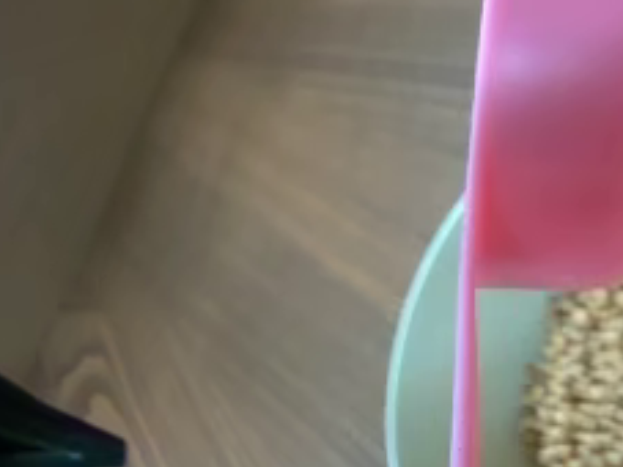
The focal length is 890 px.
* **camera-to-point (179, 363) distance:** 73.4 cm
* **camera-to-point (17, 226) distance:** 99.9 cm
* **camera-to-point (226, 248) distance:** 73.6 cm
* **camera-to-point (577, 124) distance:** 11.1 cm
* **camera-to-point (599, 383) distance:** 29.5 cm
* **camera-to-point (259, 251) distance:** 68.3 cm
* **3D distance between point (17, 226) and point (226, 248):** 35.4 cm
